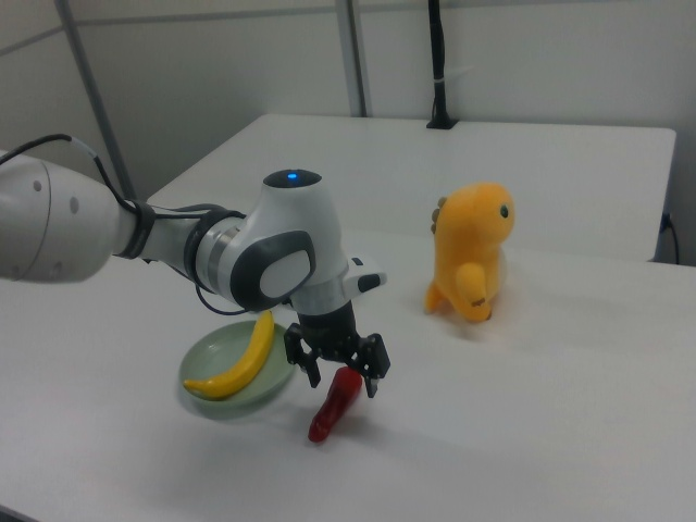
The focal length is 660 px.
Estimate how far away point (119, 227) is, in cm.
61.8
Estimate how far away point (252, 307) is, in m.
0.752
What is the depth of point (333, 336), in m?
0.865
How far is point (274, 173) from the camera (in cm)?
78.5
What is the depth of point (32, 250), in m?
0.547
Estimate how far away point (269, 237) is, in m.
0.737
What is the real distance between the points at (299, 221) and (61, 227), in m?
0.277
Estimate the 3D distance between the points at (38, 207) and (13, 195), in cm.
2.1
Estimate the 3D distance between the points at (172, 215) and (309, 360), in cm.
29.1
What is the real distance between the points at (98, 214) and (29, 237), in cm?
6.2
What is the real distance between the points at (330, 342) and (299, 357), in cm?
10.6
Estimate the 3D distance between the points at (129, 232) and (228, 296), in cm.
12.9
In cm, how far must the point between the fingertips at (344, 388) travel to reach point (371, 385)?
5.5
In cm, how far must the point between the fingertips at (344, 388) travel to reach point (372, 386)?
5.6
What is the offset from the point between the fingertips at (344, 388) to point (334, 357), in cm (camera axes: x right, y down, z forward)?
-1.3, -5.3, -4.7
